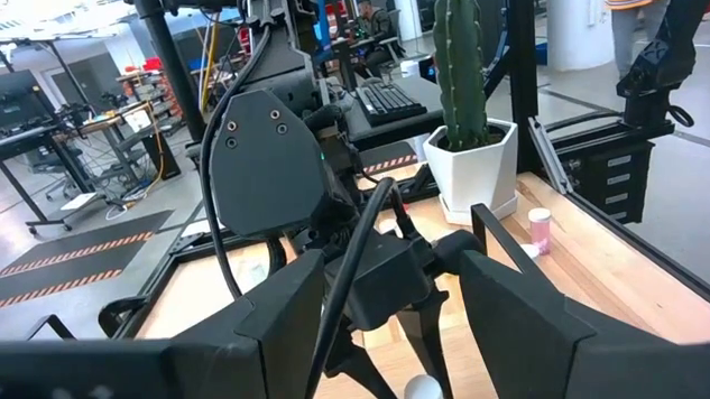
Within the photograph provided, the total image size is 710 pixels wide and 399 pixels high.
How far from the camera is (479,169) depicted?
535 mm

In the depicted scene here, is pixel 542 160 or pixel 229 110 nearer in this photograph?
pixel 229 110

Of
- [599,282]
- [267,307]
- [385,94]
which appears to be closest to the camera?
[267,307]

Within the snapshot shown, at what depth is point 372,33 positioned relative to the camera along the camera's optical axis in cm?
387.9

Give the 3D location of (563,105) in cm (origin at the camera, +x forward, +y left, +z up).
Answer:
(315.4, -183.6, 82.4)

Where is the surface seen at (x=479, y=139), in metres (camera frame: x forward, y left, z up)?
(0.550, -0.189, 0.091)

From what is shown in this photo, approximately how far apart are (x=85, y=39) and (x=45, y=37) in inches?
14.03

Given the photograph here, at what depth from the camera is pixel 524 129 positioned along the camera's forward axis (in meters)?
0.663

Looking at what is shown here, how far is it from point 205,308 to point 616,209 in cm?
80.9

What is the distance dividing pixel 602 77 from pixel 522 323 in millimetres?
4381

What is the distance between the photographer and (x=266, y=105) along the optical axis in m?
0.189

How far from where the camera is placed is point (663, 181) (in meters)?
1.908

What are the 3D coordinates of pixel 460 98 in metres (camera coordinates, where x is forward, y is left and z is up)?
(0.514, -0.150, 0.144)

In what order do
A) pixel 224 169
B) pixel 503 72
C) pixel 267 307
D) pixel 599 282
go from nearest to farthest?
pixel 267 307
pixel 224 169
pixel 599 282
pixel 503 72

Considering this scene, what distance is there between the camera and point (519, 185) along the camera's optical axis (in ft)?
2.165

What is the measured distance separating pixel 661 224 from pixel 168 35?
6.783 feet

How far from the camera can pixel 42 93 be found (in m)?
3.493

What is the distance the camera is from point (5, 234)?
363.2 cm

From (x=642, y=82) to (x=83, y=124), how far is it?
4494 mm

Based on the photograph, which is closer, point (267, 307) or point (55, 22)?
point (267, 307)

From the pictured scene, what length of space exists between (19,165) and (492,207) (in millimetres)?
4923

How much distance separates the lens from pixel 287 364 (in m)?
0.070

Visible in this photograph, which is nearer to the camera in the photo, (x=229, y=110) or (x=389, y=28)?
(x=229, y=110)
